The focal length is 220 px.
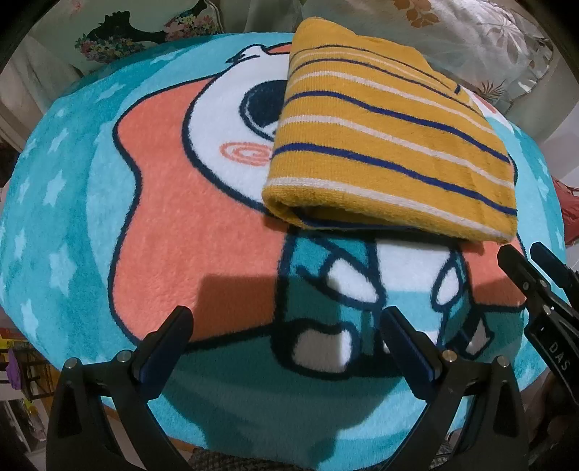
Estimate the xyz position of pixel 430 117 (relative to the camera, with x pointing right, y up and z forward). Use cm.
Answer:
(9.8, 8.6, 11.1)

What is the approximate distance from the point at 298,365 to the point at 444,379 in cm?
9.5

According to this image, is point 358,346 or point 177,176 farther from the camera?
point 177,176

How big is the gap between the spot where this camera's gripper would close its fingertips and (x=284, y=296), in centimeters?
0.9

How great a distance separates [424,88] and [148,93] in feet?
0.968

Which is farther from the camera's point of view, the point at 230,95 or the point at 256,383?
the point at 230,95

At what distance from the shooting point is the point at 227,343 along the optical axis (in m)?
0.129

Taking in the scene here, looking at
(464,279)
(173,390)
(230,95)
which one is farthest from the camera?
(230,95)

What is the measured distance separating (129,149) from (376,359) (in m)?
0.281

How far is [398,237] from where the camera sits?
15.2 centimetres

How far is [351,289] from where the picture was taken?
0.141m

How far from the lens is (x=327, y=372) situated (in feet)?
0.415

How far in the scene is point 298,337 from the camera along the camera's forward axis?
132 millimetres

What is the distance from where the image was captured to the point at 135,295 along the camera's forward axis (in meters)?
0.134

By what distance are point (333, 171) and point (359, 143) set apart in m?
0.026

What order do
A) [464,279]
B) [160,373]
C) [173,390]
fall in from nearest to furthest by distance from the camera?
[160,373], [173,390], [464,279]

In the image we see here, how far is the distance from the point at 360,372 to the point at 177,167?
0.207 meters

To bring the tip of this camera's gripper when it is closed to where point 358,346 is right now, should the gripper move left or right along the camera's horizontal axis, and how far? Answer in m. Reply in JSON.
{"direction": "right", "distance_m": 0.048}

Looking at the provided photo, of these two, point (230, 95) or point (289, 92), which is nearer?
point (289, 92)

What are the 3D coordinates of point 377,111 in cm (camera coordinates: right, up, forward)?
(5.7, 8.2, 11.3)

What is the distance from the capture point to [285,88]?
187mm

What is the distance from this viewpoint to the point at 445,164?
0.364 ft

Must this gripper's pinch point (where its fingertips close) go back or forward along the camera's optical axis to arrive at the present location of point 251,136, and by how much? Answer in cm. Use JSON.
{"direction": "forward", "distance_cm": 4.0}

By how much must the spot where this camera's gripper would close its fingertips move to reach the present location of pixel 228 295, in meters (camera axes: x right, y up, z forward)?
(-0.037, 0.001, 0.007)

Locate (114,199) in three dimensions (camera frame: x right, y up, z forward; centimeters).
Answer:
(-15.4, 3.9, 15.4)

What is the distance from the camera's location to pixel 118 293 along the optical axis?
0.133m

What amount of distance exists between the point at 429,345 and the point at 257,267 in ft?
0.358
